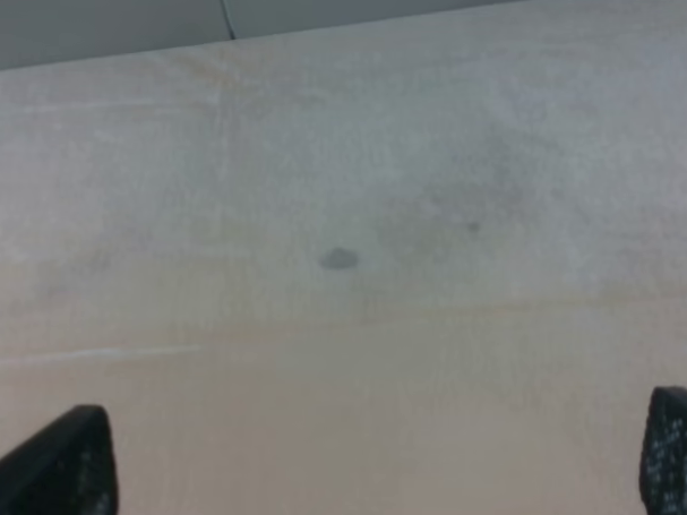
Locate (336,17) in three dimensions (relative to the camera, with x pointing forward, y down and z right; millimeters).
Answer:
(662, -230, -6)

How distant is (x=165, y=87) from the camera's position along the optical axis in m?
0.624

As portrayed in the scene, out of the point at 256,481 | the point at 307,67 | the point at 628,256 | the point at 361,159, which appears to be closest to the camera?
the point at 256,481

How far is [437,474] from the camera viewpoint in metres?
0.365

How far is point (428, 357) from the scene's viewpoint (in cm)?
41.2

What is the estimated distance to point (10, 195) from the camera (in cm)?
54.6

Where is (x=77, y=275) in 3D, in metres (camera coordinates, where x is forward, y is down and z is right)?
(0.483, 0.013, -0.184)

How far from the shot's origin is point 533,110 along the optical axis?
0.552m

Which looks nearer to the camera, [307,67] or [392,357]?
[392,357]

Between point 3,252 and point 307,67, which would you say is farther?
point 307,67

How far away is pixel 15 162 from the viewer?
574 mm

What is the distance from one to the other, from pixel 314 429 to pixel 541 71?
1.214 ft

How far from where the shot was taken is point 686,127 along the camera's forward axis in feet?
1.712

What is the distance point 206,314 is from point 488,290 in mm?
182

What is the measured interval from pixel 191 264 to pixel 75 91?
0.853 feet

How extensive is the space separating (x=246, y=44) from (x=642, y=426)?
481 millimetres

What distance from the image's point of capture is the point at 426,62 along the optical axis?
0.610m

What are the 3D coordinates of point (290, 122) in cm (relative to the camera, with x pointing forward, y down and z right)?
(57.2, -11.2, -4.4)

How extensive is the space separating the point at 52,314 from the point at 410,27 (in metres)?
0.406

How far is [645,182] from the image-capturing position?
0.487m

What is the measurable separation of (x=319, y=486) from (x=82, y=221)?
10.98 inches

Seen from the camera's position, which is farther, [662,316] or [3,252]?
[3,252]

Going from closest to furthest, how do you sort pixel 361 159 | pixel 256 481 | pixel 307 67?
pixel 256 481, pixel 361 159, pixel 307 67
